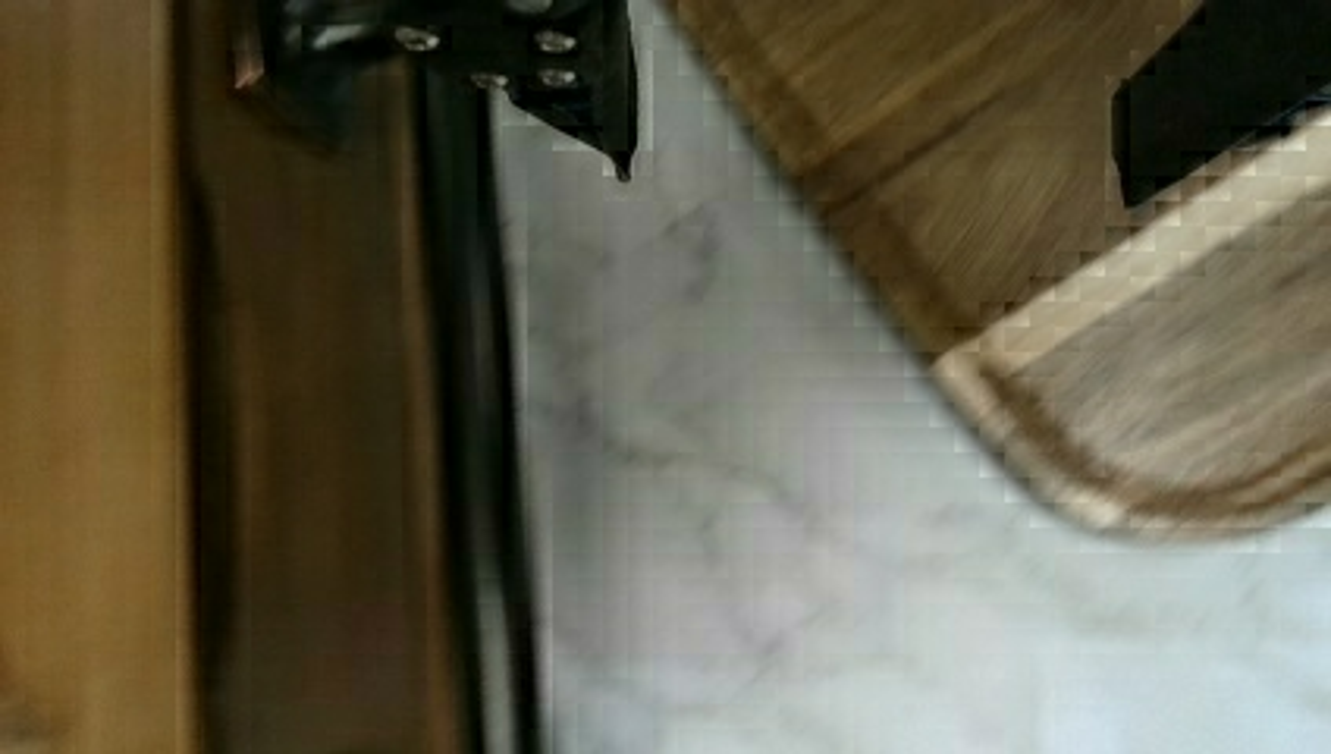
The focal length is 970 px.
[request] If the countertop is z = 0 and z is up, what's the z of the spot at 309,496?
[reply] 3.2 in
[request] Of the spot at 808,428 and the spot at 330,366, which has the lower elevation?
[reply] The spot at 808,428
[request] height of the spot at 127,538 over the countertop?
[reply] 5.1 in
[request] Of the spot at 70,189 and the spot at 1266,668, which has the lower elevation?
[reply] The spot at 1266,668
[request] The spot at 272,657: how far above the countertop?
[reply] 3.9 in
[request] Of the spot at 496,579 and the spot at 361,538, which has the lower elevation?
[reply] The spot at 361,538
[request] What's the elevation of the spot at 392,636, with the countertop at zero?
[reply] 1.6 in
